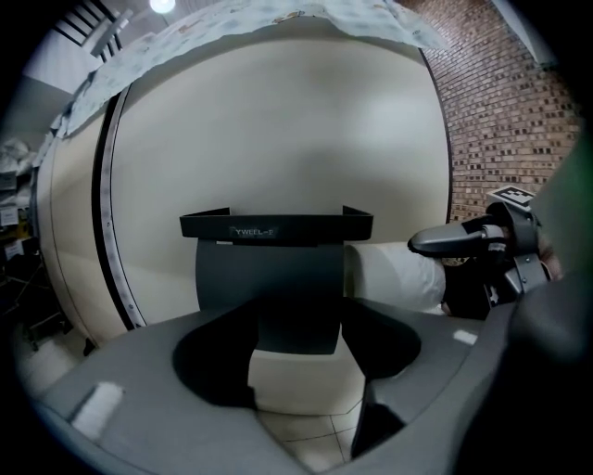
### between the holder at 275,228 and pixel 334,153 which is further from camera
pixel 334,153

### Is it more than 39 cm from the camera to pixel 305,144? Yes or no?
no

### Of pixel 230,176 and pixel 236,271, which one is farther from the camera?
pixel 230,176

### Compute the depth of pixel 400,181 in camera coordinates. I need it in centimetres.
approximately 18.3 cm

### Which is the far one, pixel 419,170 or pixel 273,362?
pixel 273,362

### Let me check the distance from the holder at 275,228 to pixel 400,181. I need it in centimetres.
approximately 21.2 cm

